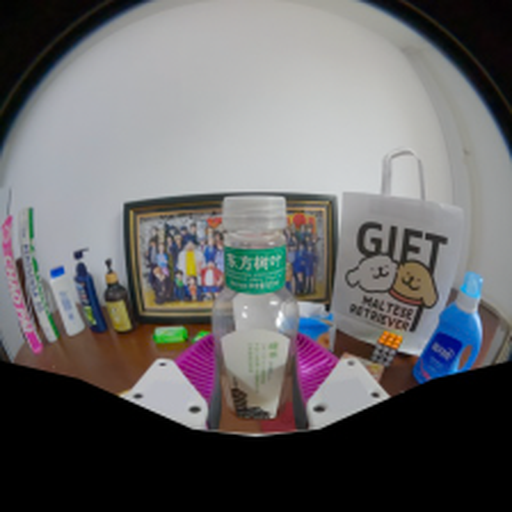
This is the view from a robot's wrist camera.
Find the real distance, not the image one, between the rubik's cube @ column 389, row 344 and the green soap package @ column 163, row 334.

~514 millimeters.

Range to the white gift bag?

~339 millimeters.

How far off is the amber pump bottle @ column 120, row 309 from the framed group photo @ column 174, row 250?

~222 millimeters.

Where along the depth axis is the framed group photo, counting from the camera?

~497 millimeters.

